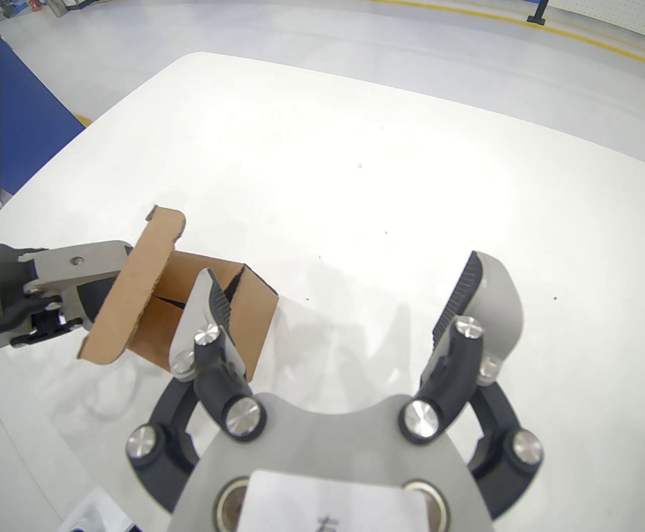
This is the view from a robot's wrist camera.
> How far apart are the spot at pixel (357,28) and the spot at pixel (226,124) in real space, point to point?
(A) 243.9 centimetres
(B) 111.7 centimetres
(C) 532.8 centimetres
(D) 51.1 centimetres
(A) 243.9 centimetres
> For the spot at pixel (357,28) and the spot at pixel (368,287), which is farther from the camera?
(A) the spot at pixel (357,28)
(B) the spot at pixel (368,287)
(A) the spot at pixel (357,28)
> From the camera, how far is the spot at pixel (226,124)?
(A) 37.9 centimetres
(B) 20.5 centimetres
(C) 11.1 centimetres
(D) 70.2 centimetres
(A) 37.9 centimetres
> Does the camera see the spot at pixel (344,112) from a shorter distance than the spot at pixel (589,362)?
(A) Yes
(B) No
(B) No
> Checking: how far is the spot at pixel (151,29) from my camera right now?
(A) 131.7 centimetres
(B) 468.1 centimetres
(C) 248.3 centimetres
(C) 248.3 centimetres
